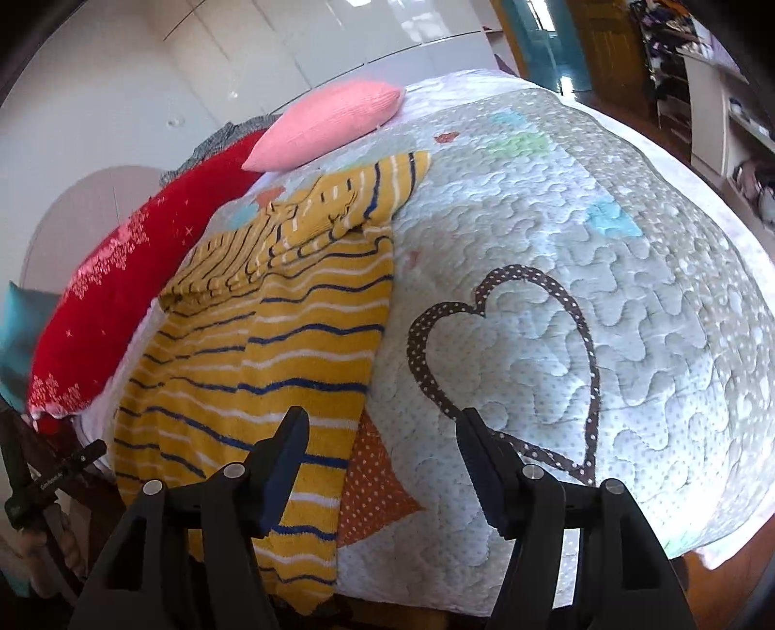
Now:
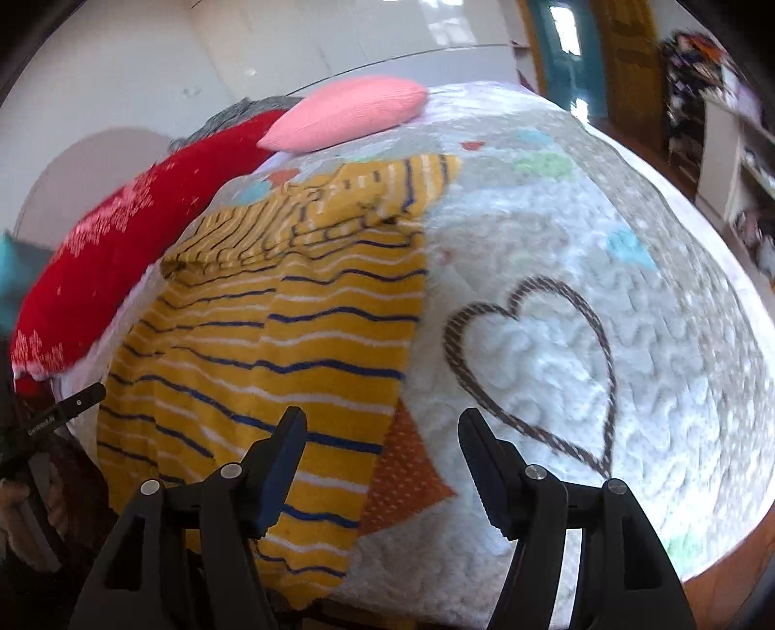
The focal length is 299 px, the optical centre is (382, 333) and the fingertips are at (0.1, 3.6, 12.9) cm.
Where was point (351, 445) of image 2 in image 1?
[320, 461]
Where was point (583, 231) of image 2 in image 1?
[559, 209]
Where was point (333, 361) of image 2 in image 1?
[303, 379]
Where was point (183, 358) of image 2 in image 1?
[180, 388]
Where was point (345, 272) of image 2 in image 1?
[314, 288]
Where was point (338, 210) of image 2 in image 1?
[311, 225]
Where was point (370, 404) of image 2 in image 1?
[336, 420]
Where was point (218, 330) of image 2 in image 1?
[209, 357]
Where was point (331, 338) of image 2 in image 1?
[300, 357]
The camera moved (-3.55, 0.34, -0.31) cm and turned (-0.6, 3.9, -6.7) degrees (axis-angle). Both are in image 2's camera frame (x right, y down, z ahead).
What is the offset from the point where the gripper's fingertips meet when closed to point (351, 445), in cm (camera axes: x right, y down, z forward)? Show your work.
In image 1: (320, 461)
Lens distortion: small
Without the rotation = (320, 461) rotated by (0.6, -3.9, 6.7) degrees = (284, 450)
Disparity in x = 284 − 351 = -67 px
Pixels from centre = 284 − 382 = -98 px
Depth = (focal length × move right − pixels from centre × move ahead) / disparity = (299 × (-3.55) − (-98) × (-0.31)) / (-67) = (-1061.45 − 30.38) / (-67) = -1091.83 / (-67) = 16.3 cm
Right of the camera ≈ -1.8 cm
Down from the camera ≈ 6.5 cm
From the fingertips = (right, down, depth) − fingertips = (-1.8, 6.5, 16.3) − (0.1, 3.6, 12.9) = (-1.9, 2.9, 3.4) cm
Between the fingers? no
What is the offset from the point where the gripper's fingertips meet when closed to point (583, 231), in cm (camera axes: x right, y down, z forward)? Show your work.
In image 1: (559, 209)
Lens distortion: too large to triangulate
Estimated depth ≈ 20.2 cm
Right of the camera ≈ 17.2 cm
Down from the camera ≈ -8.7 cm
From the fingertips = (right, down, depth) − fingertips = (17.2, -8.7, 20.2) − (0.1, 3.6, 12.9) = (17.1, -12.3, 7.3) cm
Between the fingers? no
